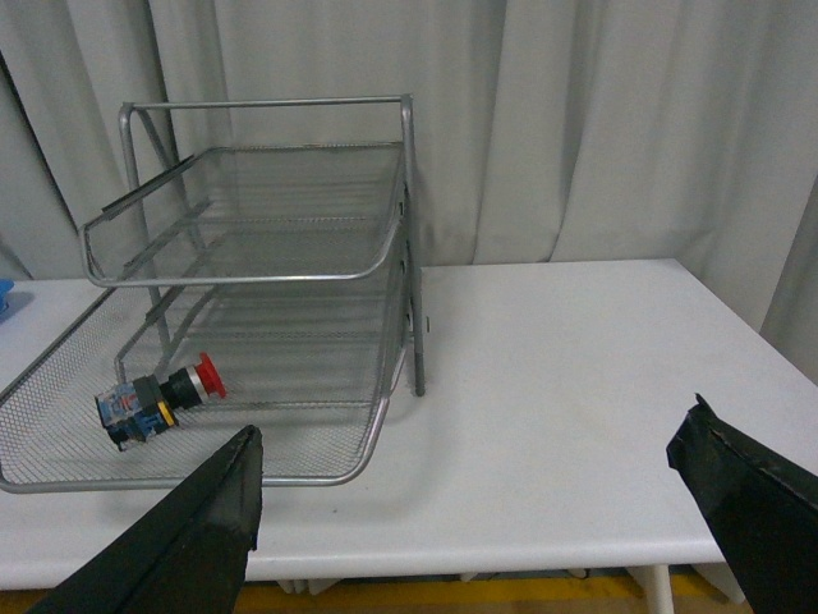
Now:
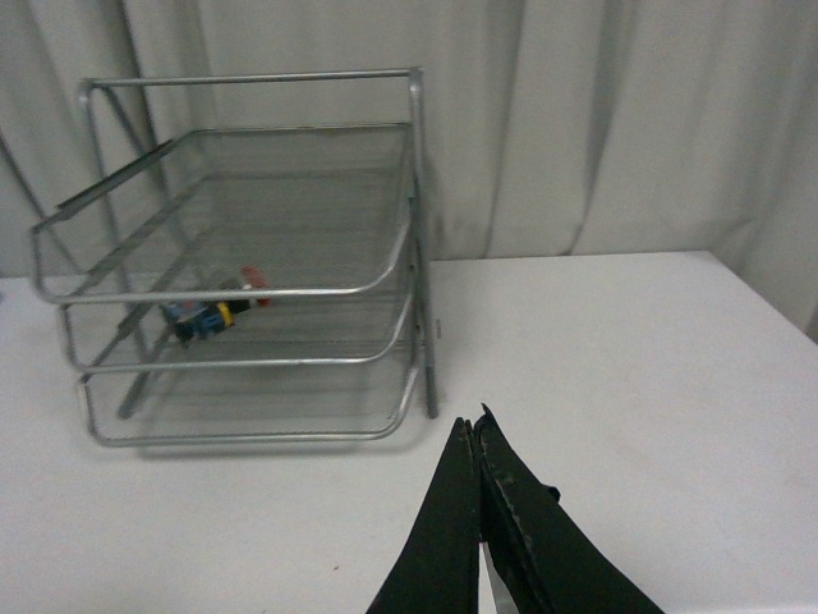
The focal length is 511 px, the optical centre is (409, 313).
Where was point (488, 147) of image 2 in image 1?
[473, 163]
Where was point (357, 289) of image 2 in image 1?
[353, 276]
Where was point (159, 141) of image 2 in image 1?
[181, 155]
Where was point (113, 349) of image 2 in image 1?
[141, 335]
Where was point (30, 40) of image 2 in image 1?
[73, 69]
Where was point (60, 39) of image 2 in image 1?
[99, 68]
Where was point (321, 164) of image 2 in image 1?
[324, 177]
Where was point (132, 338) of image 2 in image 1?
[157, 327]
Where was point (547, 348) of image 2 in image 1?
[524, 339]
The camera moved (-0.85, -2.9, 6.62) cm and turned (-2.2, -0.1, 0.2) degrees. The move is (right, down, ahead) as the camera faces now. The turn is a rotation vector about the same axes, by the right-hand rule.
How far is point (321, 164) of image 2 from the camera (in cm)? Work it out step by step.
Same point in image 1: (324, 177)
Lens distortion: small
Corrected for the turn = (324, 177) rotated by (2.2, 0.1, -0.2) degrees = (323, 156)
Parallax in y = 156 - 164 = -8 px, too small to triangulate
Depth by eye: about 59.3 cm
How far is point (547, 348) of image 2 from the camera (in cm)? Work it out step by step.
Same point in image 1: (524, 339)
Lens distortion: small
Corrected for the turn = (524, 339) rotated by (2.2, 0.1, -0.2) degrees = (525, 319)
Parallax in y = 319 - 348 = -29 px
Pixels from centre = 319 - 313 = 6 px
Depth = (focal length * move down - pixels from centre * move ahead) / parallax = (511 * (-2.9) - 6 * 6.62) / (-29) = (-1481.9 - 39.72) / (-29) = -1521.62 / (-29) = 52.5 cm
